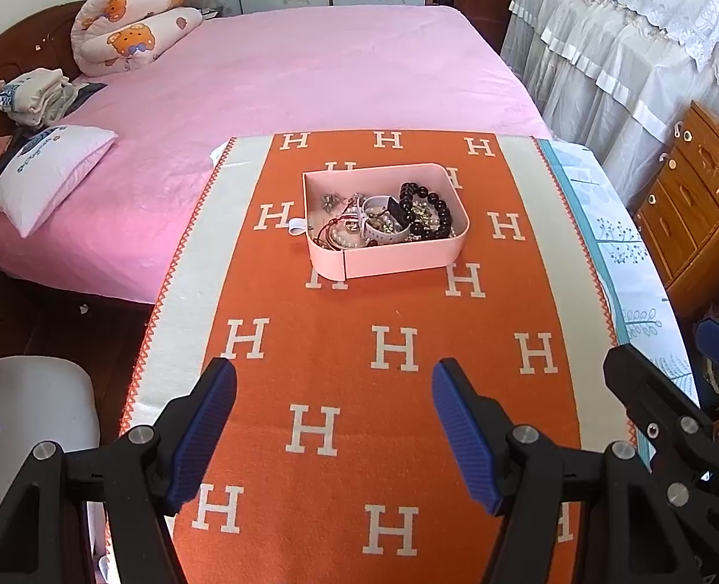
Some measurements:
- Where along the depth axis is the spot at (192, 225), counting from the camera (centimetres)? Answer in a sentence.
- The camera sees the spot at (192, 225) at a depth of 44.3 cm.
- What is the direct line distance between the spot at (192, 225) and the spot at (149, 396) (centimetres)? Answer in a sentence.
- The distance from the spot at (192, 225) to the spot at (149, 396) is 23.6 cm.
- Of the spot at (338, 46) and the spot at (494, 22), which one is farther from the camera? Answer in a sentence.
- Of the spot at (494, 22) and the spot at (338, 46), the one farther from the camera is the spot at (494, 22).
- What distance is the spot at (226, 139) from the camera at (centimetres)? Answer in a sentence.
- Along the camera's viewing axis, the spot at (226, 139) is 78.1 cm out.
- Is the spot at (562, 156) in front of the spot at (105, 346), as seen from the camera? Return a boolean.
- True
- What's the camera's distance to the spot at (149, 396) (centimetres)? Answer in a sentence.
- The camera is separated from the spot at (149, 396) by 31.5 cm.
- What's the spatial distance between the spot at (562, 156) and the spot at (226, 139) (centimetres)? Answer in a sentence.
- The 3D distance between the spot at (562, 156) and the spot at (226, 139) comes to 73.9 cm.
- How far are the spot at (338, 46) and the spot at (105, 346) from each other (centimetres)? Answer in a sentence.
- Going straight from the spot at (338, 46) to the spot at (105, 346) covers 139.4 cm.
